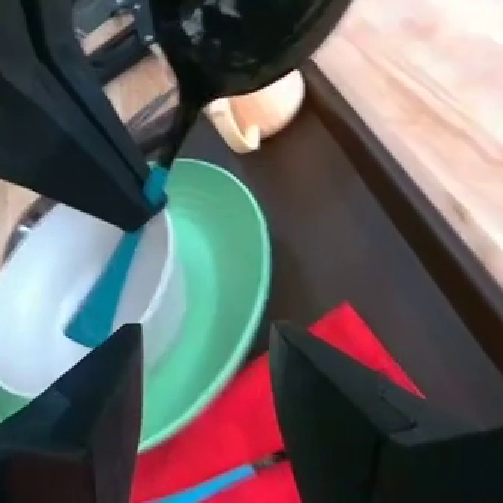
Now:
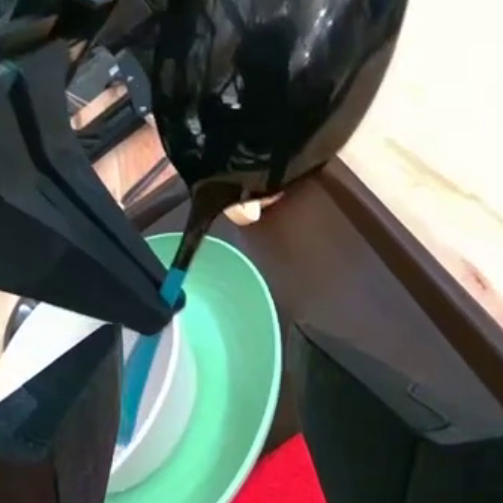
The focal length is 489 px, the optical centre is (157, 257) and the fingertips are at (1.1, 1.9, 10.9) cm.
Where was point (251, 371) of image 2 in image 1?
[238, 285]
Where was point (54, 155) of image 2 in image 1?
[55, 50]
